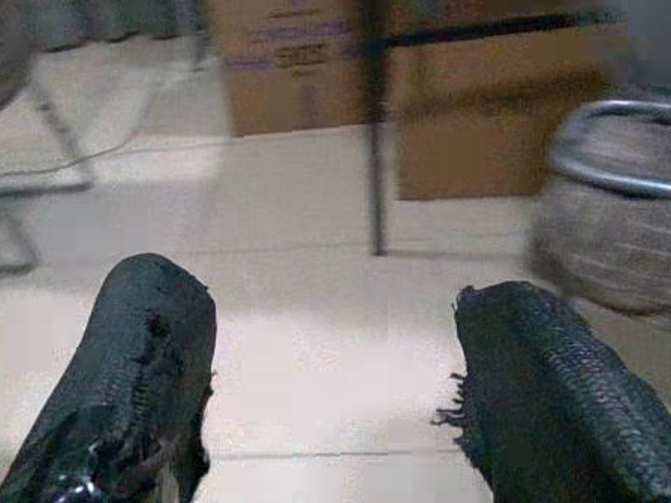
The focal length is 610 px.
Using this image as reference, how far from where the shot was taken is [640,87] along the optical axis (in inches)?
31.47

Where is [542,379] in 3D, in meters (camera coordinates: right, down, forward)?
(0.024, 0.015, 0.073)

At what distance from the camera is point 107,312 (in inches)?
2.90

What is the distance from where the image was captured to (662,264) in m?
0.693

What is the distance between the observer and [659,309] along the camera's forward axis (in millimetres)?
718

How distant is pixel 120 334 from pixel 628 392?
0.184 feet

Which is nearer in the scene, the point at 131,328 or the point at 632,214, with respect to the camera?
the point at 131,328

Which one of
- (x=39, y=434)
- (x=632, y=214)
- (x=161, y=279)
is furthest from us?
(x=632, y=214)

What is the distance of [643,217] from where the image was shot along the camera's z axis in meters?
0.714

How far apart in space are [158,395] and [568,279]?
75.0cm

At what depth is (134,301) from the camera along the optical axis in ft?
0.248

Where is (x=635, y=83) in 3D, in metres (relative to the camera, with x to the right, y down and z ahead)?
(0.372, -0.210, 0.787)

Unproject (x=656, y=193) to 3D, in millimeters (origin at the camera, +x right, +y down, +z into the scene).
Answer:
(368, -67, 731)

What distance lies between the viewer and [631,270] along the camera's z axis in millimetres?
710

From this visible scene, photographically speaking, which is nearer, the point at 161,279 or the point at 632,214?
the point at 161,279

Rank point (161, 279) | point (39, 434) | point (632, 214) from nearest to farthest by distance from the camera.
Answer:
1. point (39, 434)
2. point (161, 279)
3. point (632, 214)

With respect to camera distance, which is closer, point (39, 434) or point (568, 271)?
point (39, 434)

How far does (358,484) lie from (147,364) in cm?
93.5

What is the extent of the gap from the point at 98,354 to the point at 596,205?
0.754 meters

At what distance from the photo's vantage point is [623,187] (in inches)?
29.34

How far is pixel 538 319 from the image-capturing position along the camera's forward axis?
0.081 m
